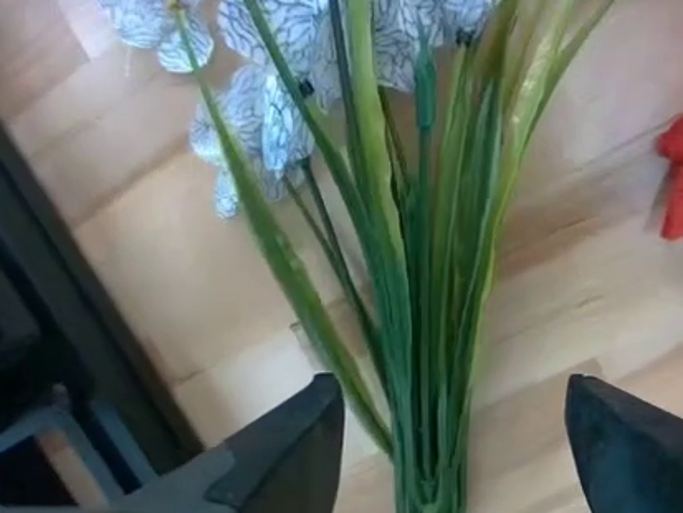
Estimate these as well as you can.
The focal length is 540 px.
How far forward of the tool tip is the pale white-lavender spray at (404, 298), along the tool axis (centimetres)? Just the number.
2.3

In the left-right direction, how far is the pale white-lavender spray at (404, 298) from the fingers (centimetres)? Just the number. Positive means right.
-1.1

